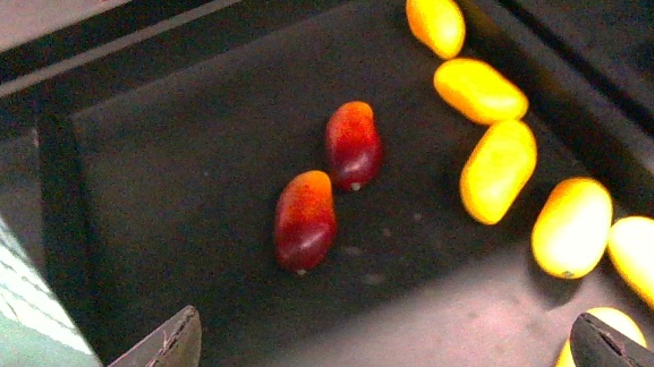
The off-center distance of the mango at 305,220 from the gripper centerline is 53 mm to the left.
The mango at 305,220 appears at a camera distance of 467 mm.
